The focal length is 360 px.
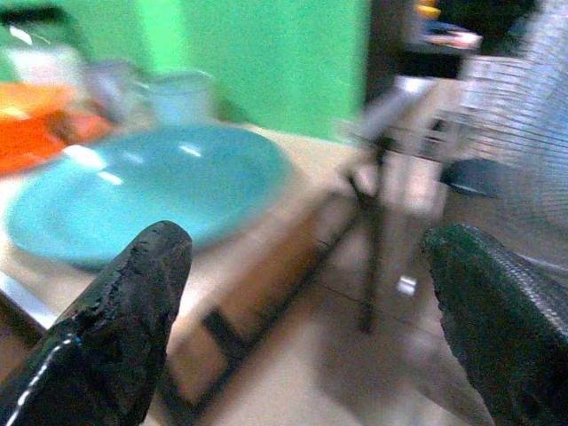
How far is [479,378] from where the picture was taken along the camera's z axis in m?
0.075

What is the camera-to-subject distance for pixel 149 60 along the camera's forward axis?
0.530 metres

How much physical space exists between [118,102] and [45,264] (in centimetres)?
31.2

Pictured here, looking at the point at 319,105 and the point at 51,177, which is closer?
the point at 51,177

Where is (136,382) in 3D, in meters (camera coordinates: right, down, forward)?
(-0.028, 0.032, 0.067)

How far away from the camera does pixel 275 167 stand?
12.59 inches

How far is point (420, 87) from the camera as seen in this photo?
624 millimetres

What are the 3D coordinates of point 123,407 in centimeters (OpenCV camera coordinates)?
(-2.9, 3.5, 6.4)

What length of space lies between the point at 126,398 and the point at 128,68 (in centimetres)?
52.9

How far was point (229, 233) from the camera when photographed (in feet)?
0.912

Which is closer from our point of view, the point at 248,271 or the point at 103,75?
the point at 248,271

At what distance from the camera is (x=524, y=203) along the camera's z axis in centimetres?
46.5

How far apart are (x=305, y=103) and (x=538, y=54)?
26.4 cm

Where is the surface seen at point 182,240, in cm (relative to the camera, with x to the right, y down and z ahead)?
(-2.6, 0.8, 9.1)

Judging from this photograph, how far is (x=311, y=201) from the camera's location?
0.326 metres

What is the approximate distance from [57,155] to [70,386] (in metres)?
0.434

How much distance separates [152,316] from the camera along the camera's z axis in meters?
0.072

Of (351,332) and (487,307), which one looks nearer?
(487,307)

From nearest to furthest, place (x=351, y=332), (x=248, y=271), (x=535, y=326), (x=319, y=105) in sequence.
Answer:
(x=535, y=326)
(x=248, y=271)
(x=319, y=105)
(x=351, y=332)

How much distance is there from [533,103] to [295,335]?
28.76 inches

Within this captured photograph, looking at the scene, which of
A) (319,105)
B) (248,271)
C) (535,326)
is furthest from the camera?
(319,105)

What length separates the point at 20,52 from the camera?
555 millimetres

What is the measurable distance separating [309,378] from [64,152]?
70.1cm
